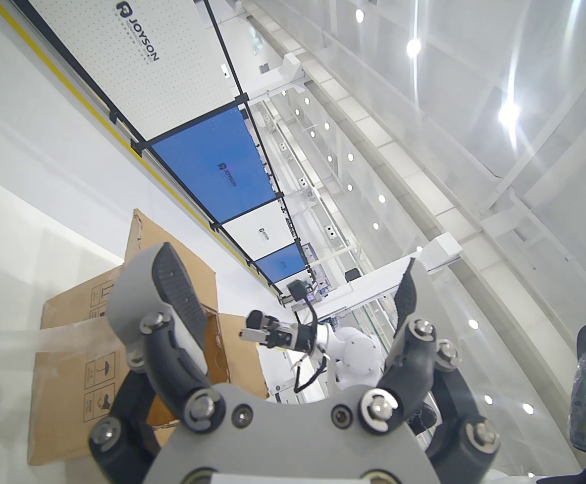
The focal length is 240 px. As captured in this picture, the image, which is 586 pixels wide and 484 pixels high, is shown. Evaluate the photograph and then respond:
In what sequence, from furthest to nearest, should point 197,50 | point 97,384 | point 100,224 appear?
point 197,50 > point 100,224 > point 97,384

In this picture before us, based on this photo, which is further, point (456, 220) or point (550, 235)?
point (456, 220)

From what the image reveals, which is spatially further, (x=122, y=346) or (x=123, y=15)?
(x=123, y=15)

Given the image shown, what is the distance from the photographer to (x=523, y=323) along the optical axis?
4130 mm

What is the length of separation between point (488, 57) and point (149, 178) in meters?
5.056

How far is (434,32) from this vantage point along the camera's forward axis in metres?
3.962

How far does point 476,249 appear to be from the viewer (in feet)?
15.829

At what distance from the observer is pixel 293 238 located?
4.386m

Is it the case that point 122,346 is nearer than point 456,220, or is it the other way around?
point 122,346

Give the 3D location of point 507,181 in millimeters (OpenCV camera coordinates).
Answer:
(3841, -1093, 4070)

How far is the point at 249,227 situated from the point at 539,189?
4.828 metres

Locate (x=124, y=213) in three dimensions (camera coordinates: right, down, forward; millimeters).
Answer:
(-1200, -201, 1649)

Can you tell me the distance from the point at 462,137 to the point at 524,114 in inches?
46.98

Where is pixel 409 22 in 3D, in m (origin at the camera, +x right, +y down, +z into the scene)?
(2.166, -4.092, 4.220)

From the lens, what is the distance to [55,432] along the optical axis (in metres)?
0.252

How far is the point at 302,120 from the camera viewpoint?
855.8 centimetres

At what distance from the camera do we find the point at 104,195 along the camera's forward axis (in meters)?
1.524

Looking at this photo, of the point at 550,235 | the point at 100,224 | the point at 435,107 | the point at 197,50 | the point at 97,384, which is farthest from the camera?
the point at 435,107

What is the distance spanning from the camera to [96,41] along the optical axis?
5.130 feet

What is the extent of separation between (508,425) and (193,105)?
26.634ft

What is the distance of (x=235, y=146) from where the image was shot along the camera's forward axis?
8.584 feet

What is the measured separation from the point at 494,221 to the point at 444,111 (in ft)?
7.990

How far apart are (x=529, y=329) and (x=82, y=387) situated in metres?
6.203
